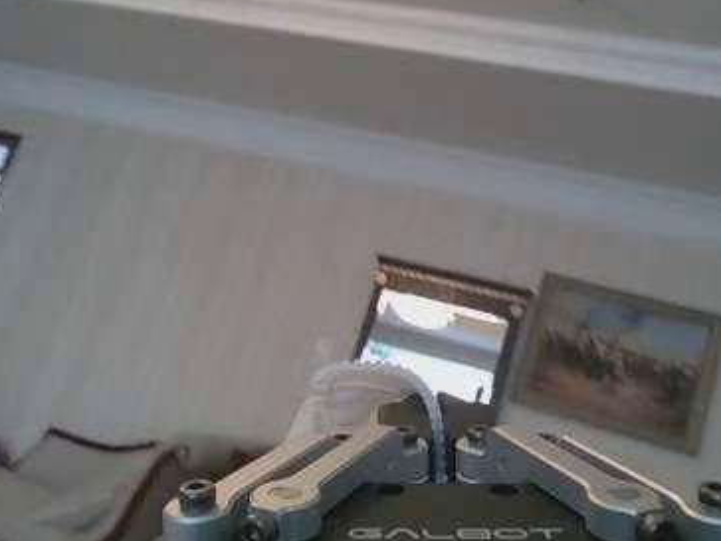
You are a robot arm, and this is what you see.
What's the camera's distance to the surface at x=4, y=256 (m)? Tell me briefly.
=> Approximately 4.40 m.
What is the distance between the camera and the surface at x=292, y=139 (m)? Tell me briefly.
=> I'd say 4.10 m.
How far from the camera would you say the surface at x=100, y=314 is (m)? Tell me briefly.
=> Depth: 4.13 m.
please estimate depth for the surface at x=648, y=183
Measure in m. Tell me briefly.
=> It's 3.47 m away.
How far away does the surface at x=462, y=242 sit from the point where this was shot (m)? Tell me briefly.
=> I'd estimate 3.71 m.
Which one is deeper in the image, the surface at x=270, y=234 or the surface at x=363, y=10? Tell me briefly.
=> The surface at x=270, y=234, I'd say.
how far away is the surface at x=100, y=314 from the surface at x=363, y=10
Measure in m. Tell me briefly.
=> Approximately 2.18 m.
